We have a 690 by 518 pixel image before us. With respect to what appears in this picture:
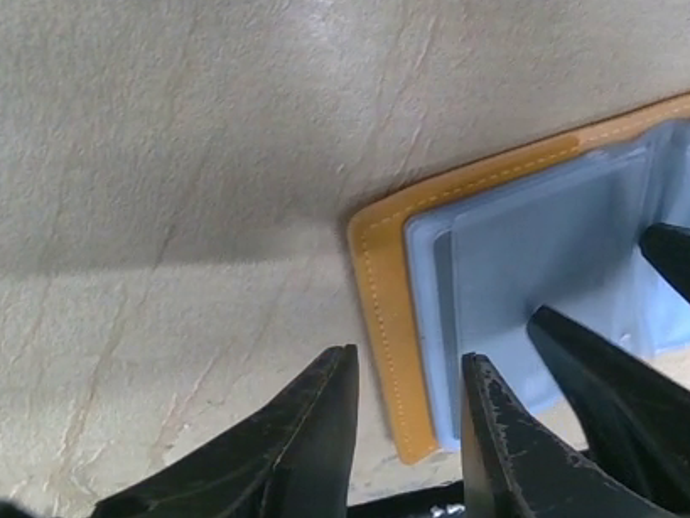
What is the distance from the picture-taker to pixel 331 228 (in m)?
0.164

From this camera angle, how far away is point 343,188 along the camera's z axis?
6.19 inches

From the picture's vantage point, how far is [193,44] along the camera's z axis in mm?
128

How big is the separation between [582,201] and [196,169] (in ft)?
0.304

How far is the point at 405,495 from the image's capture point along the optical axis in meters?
0.256

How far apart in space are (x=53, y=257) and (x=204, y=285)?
31mm

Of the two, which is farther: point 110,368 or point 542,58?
point 110,368

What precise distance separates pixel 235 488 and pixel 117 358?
0.098 m

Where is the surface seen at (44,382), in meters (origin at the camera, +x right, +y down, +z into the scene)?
(-0.065, 0.027, 0.169)

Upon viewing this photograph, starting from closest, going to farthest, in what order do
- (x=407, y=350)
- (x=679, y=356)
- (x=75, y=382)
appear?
1. (x=75, y=382)
2. (x=407, y=350)
3. (x=679, y=356)

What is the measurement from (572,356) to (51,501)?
137mm

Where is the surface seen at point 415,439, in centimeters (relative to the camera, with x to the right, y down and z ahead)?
(2.2, 5.5, 22.2)

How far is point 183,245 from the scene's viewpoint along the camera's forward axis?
15.5cm

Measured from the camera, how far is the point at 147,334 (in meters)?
0.169

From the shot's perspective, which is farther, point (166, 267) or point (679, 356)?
point (679, 356)

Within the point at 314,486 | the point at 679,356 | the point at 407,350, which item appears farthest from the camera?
the point at 679,356

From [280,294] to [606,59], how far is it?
0.092 m

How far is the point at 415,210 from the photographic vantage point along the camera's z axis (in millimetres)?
164

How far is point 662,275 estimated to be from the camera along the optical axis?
0.623 ft

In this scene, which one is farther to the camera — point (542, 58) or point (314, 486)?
point (542, 58)

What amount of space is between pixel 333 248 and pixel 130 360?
0.052 meters

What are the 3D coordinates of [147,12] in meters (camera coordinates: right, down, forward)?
(-0.032, -0.040, 0.122)

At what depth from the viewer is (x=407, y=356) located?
19.4cm
